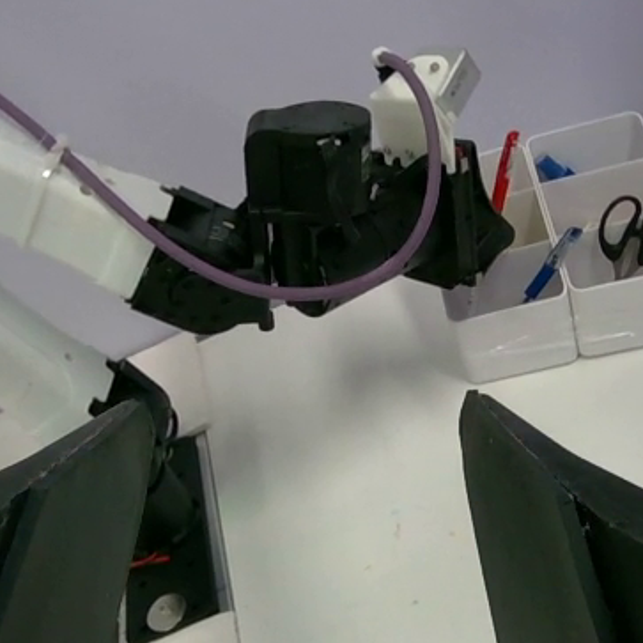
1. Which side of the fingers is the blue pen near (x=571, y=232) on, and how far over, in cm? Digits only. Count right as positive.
18.9
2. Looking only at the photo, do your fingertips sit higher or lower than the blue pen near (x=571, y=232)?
lower
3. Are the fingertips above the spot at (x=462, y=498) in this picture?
yes
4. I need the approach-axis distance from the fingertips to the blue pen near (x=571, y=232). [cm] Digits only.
30.7
